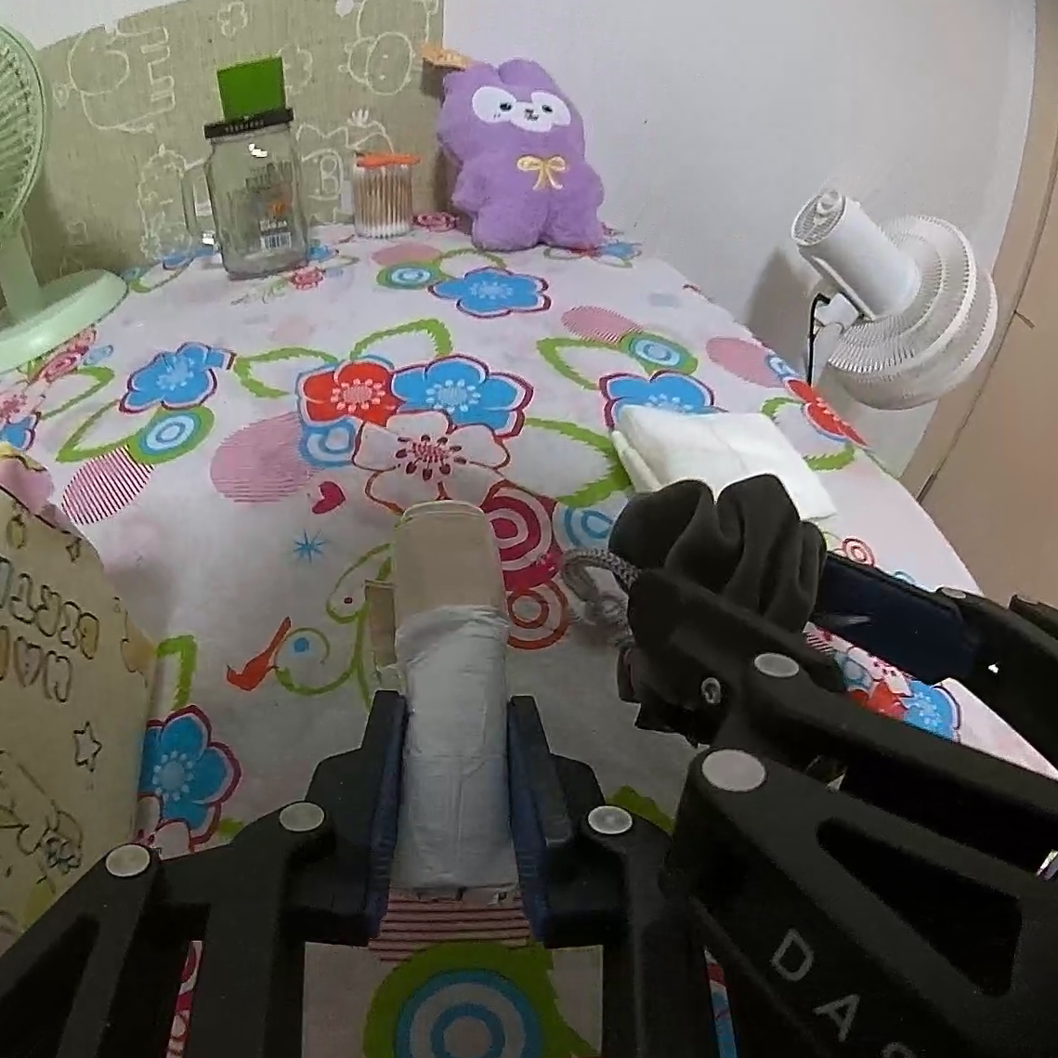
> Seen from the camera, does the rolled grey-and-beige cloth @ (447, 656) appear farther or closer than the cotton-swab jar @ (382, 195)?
closer
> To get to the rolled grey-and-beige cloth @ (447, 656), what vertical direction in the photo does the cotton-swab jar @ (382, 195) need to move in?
down
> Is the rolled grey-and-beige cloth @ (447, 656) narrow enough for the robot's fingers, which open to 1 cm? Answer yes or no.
no
